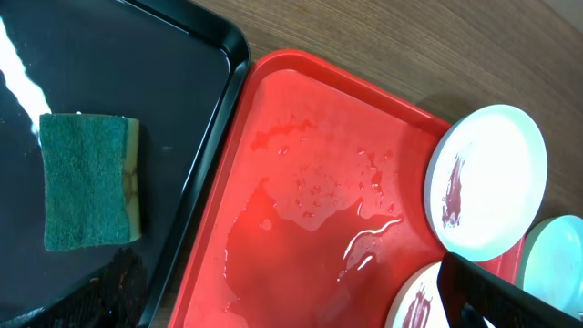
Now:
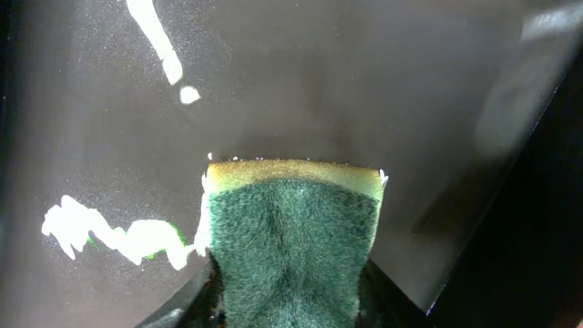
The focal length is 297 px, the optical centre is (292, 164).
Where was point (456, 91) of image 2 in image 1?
[181, 93]
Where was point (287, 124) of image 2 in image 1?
[99, 101]
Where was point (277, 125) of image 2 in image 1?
[93, 101]
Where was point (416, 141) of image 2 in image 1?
[165, 113]
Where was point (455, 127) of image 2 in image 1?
[183, 108]
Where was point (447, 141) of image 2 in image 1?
[180, 114]
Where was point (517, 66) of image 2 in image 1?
[206, 85]
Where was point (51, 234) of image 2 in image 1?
out of view
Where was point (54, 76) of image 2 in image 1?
out of view
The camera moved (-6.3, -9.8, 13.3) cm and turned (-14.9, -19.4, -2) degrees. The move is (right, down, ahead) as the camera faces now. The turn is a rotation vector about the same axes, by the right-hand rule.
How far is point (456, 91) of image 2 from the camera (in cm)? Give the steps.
Match in image 1: (181, 93)
Lens distortion: small
Without the rotation = (181, 93) rotated by (14.9, 19.4, 2) degrees = (285, 9)
Parallax in x = 285 - 456 = -171 px
Pixels from centre = 285 - 292 = -7 px
Depth = (focal length * move right - pixels from centre * move ahead) / parallax = (297 * (-6.3) - (-7) * 13.3) / (-171) = (-1871.1 - (-93.1)) / (-171) = -1778 / (-171) = 10.4 cm
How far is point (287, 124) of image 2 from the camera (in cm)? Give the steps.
Match in image 1: (99, 101)
Lens distortion: small
Without the rotation = (99, 101) rotated by (14.9, 19.4, 2) degrees = (213, 24)
Parallax in y = 24 - 124 = -100 px
Pixels from centre = 24 - 164 = -140 px
Depth = (focal length * move down - pixels from centre * move ahead) / parallax = (297 * (-9.8) - (-140) * 13.3) / (-100) = (-2910.6 - (-1862)) / (-100) = -1048.6 / (-100) = 10.5 cm
